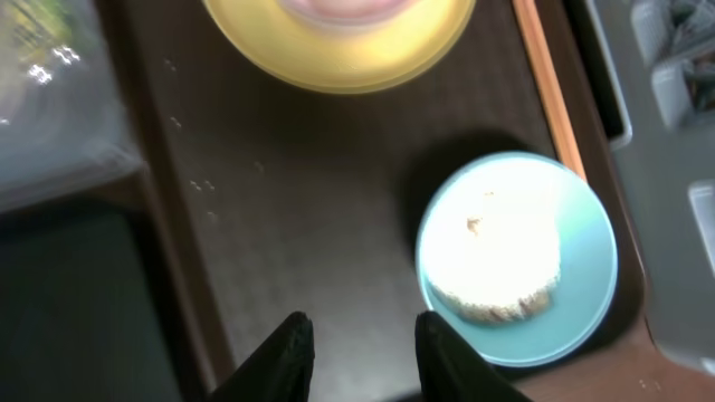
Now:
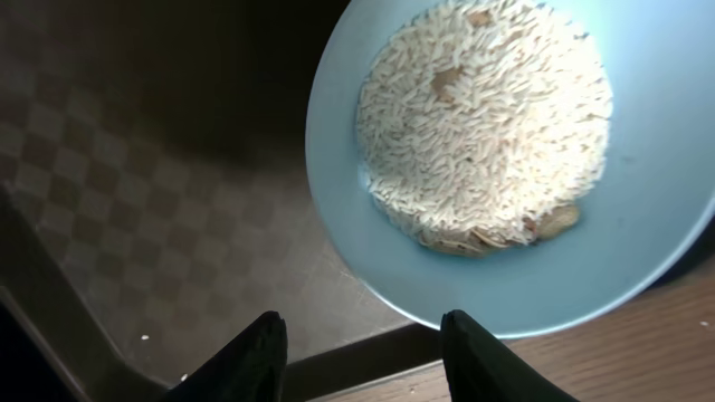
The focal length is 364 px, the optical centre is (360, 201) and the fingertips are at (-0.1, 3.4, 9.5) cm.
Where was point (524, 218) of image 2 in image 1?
[521, 303]
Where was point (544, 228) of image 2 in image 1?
[532, 309]
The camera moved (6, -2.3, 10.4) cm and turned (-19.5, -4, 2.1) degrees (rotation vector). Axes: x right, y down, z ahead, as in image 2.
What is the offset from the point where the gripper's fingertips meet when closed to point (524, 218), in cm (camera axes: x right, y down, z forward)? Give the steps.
In image 1: (521, 303)
Lens distortion: too large to triangulate
Estimated depth: about 14.5 cm
Right of the camera = (x - centre x) * depth / focal length = (524 - 360) * 14.5 / 364 = 6.5 cm
Down from the camera = (y - centre y) * depth / focal length = (218 - 201) * 14.5 / 364 = 0.7 cm
Offset = (right, down, depth) - fingertips = (6.5, 0.7, 14.5) - (-0.1, 3.4, 9.5) = (6.6, -2.7, 5.0) cm
If I closed now, would that point be between the fingertips? no
